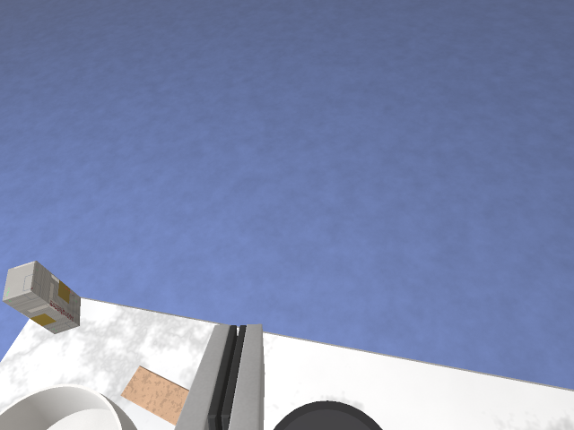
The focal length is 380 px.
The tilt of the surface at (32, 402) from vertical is 2 deg.
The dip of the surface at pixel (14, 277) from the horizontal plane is 0 deg.
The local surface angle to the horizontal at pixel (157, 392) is 0 deg.
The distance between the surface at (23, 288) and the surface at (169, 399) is 13.5 centimetres.
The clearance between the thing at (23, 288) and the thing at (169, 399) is 8.1 centimetres.
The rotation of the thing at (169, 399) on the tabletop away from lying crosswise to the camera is 24 deg.
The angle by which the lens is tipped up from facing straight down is 39 deg.
